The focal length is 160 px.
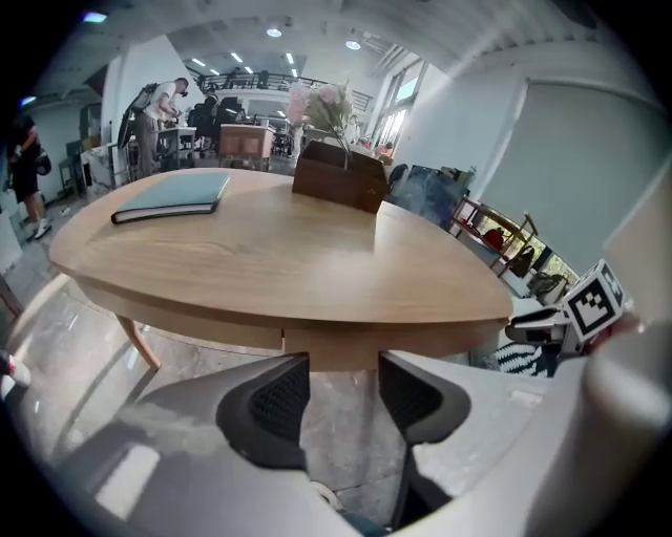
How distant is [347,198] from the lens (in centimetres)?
30.7

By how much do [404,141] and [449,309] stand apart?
3595mm

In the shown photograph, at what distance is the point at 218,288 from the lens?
0.283 feet

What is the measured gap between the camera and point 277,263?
0.396 feet

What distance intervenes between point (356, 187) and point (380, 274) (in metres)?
0.22

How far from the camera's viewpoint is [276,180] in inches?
13.58

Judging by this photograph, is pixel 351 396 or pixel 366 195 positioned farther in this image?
pixel 351 396

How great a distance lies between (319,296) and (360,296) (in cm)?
3.2

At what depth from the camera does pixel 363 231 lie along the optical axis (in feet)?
0.74

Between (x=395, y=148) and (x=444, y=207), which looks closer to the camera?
(x=444, y=207)

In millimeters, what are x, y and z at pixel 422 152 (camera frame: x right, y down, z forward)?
(1278, -1874, 1954)

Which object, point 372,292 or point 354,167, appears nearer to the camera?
point 372,292

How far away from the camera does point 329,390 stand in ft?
1.35

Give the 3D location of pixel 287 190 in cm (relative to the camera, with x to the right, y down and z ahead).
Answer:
(-10.9, -16.8, 29.3)

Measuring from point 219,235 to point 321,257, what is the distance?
0.10 m

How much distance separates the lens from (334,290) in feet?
0.38

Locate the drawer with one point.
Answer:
(337, 352)

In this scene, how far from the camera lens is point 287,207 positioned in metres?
0.22
